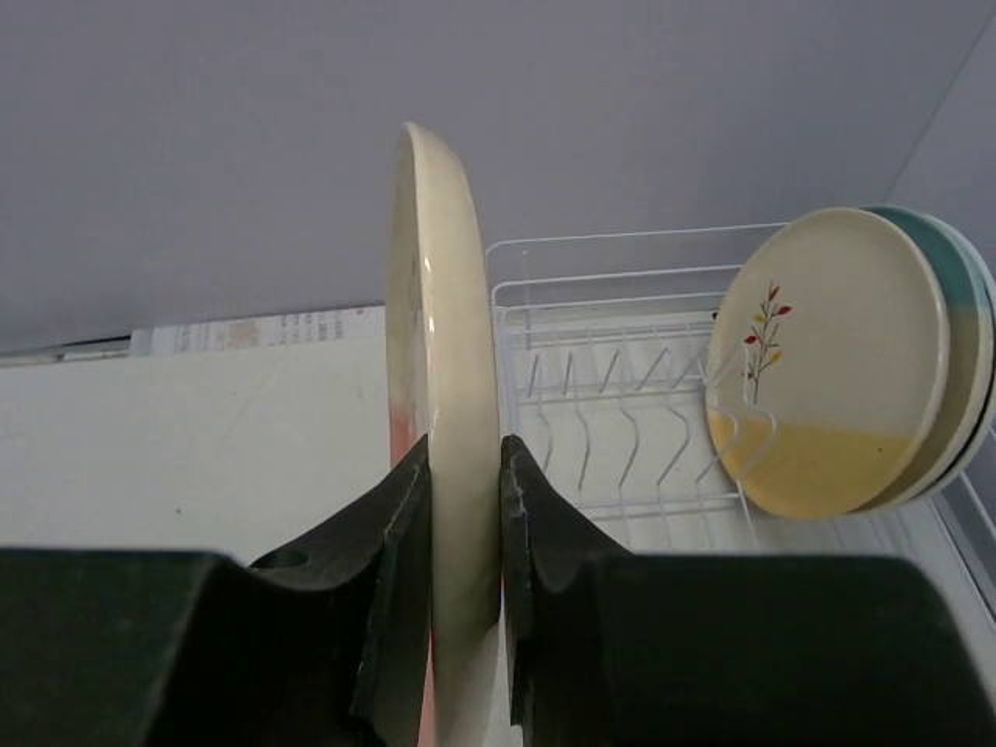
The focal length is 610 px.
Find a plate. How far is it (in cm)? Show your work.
Position in the image: (828, 350)
Opposite edges: (827, 210), (827, 515)
Apparent size = 515 - 210 = 305 px
Real size: about 20.0 cm
Distance from the camera = focal length * real size / apparent size = 610 * 20.0 / 305 = 40.0 cm
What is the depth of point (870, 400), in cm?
36.2
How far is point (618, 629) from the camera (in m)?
0.032
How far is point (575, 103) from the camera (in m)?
0.457
